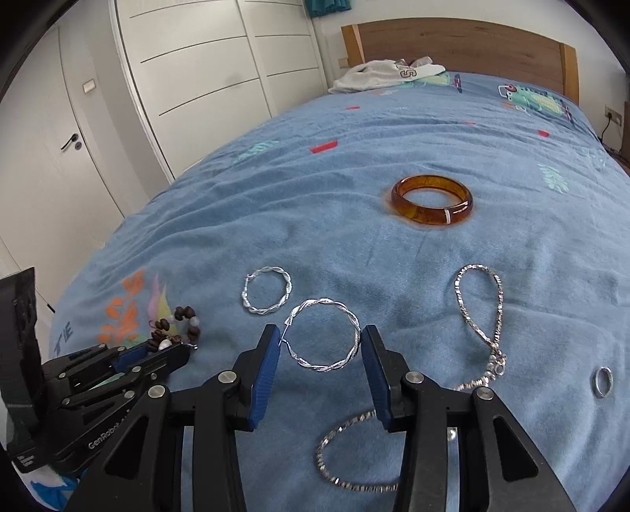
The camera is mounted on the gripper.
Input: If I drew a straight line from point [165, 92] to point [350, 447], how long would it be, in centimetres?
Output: 122.8 centimetres.
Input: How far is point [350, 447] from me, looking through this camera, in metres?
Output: 0.093 metres.
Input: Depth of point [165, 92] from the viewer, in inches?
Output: 26.4 inches.
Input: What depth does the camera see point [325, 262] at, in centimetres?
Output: 17.4 centimetres.
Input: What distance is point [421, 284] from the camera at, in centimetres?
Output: 14.2 centimetres.
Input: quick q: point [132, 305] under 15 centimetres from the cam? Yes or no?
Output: No.
